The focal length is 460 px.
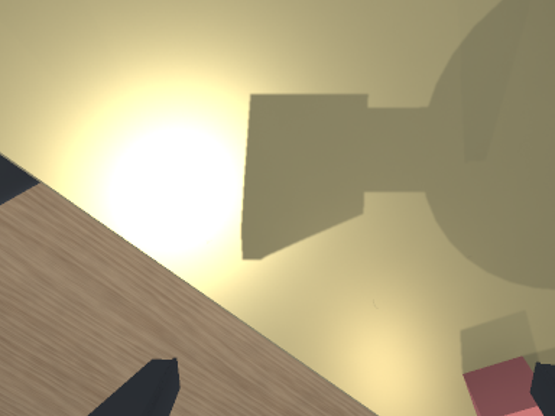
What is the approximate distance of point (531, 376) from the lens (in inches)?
6.21

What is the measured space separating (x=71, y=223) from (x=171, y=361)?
3.015 ft

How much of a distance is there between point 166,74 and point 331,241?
74 mm

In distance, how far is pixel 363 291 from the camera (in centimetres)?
16.2

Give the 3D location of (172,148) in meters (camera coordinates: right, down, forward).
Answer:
(-0.033, -0.019, 0.148)

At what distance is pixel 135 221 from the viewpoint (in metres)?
0.158

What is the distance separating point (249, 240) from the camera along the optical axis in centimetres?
15.7

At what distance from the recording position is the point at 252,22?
5.23 inches

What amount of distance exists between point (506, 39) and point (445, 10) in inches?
0.78

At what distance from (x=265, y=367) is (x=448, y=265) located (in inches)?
37.92

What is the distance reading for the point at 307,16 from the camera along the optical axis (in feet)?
0.430

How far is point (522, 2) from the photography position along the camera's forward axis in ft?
0.412

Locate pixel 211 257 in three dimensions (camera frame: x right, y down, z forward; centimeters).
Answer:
(-2.2, 1.7, 16.1)

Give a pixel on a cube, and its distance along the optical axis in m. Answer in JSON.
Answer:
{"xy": [510, 412], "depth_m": 0.149}

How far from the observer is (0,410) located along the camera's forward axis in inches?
44.96
